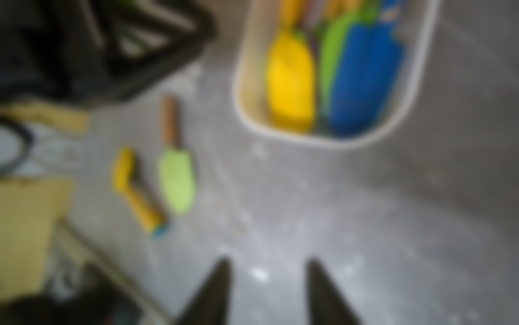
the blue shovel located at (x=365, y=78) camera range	167 mm.
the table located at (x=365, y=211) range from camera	196 mm.
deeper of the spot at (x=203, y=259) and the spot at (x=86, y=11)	The spot at (x=203, y=259).
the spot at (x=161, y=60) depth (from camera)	107 mm.
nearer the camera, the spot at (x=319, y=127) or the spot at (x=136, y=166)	The spot at (x=319, y=127).
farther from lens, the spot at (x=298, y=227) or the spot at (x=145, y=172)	The spot at (x=145, y=172).
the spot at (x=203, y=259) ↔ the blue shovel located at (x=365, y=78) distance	303 mm.
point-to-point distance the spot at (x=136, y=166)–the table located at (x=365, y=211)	414 mm.
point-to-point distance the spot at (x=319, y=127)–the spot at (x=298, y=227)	113 mm.
